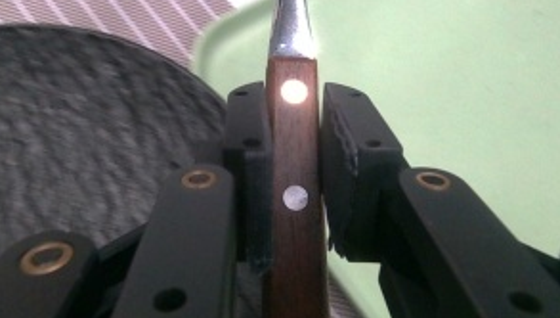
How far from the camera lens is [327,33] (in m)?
0.227

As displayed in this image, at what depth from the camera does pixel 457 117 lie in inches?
8.76

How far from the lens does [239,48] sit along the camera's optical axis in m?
0.213

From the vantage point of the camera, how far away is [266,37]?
8.62 inches

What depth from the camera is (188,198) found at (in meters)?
0.073

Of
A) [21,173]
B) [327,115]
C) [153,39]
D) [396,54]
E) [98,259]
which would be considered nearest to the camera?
[98,259]

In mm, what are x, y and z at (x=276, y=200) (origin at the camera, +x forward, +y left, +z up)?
(95, 1, -9)

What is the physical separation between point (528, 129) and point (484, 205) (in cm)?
18.6

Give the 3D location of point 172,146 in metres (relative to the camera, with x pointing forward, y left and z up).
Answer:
(0.176, 0.046, 0.005)

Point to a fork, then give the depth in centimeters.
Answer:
(295, 217), 9.4 centimeters

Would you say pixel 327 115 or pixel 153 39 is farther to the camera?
pixel 153 39

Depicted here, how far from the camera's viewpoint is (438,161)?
21.1cm

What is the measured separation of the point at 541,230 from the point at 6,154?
248mm

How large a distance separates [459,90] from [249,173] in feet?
0.607

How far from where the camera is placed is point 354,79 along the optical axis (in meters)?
0.220

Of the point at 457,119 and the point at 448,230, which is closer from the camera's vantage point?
the point at 448,230

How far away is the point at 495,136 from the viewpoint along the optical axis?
0.223 meters

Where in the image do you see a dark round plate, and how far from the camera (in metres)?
(4, 159), 0.164 metres

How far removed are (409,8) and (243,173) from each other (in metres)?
0.203
